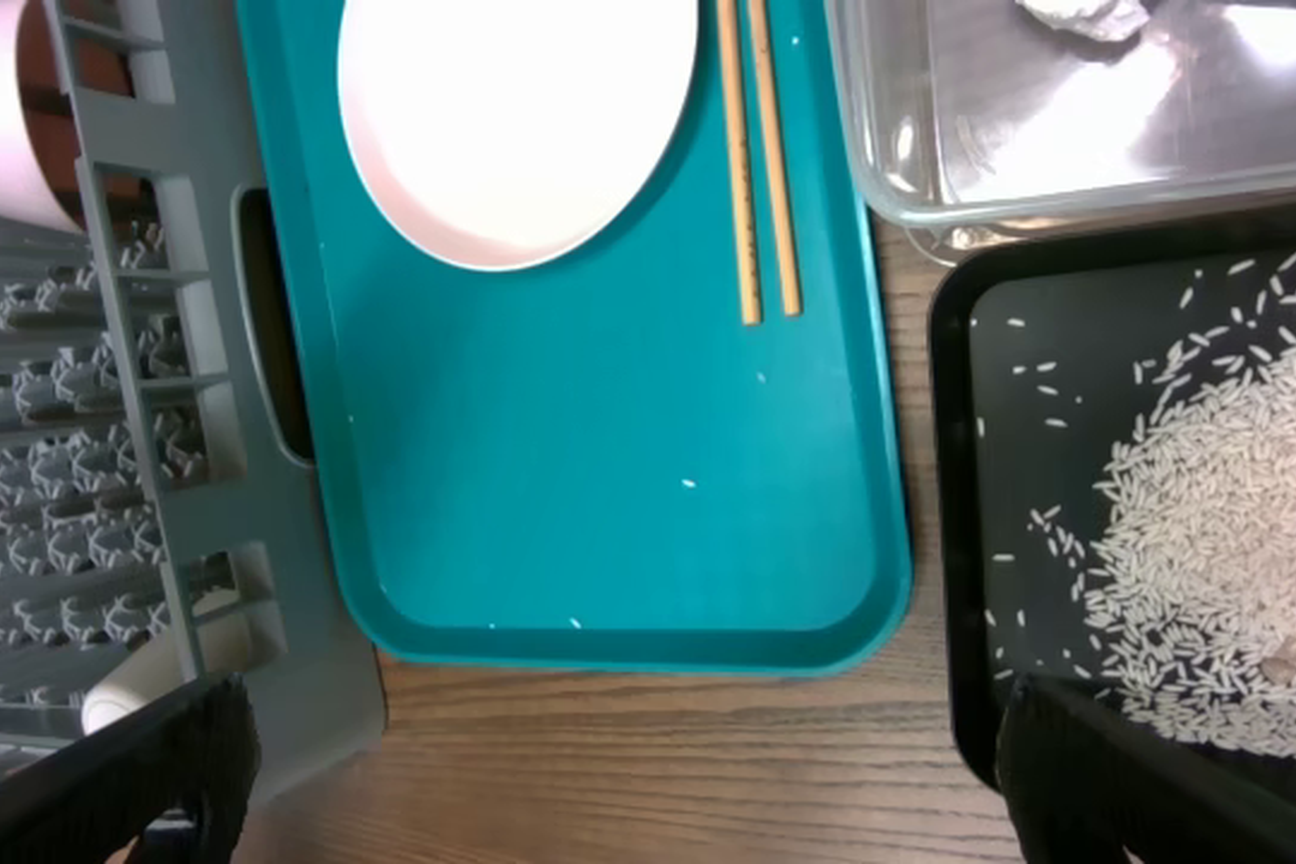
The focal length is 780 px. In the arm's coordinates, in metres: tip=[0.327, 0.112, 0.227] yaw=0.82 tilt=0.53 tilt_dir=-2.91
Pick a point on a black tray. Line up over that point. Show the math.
Black tray: pixel (1102, 320)
Spot straight below the gripper: (882, 448)
Offset right in the picture ≈ 0.069 m
Offset up in the picture ≈ 0.048 m
Picture right, in the arm's axes = (cos(yaw), sin(yaw)) = (cos(0.82), sin(0.82)) = (0.682, 0.731)
Picture up, in the arm's axes = (-sin(yaw), cos(yaw)) = (-0.731, 0.682)
Move = offset right × picture right + offset up × picture up = 0.069 × (0.682, 0.731) + 0.048 × (-0.731, 0.682) = (0.012, 0.083) m
Target = tip + move = (0.327, 0.112) + (0.012, 0.083) = (0.339, 0.195) m
Distance to move = √(0.012² + 0.083²) = 0.084 m
Lined up to begin with (within 0.02 m)? 0.084 ≥ 0.02, so no
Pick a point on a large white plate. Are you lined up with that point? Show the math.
Large white plate: pixel (512, 97)
Spot straight below the gripper: (882, 448)
Offset right in the picture ≈ -0.172 m
Offset up in the picture ≈ 0.146 m
Picture right, in the arm's axes = (cos(yaw), sin(yaw)) = (cos(0.82), sin(0.82)) = (0.682, 0.731)
Picture up, in the arm's axes = (-sin(yaw), cos(yaw)) = (-0.731, 0.682)
Move = offset right × picture right + offset up × picture up = -0.172 × (0.682, 0.731) + 0.146 × (-0.731, 0.682) = (-0.224, -0.026) m
Target = tip + move = (0.327, 0.112) + (-0.224, -0.026) = (0.103, 0.086) m
Distance to move = √((-0.224)² + (-0.026)²) = 0.226 m
Lined up (within 0.02 m)? 0.226 ≥ 0.02, so no
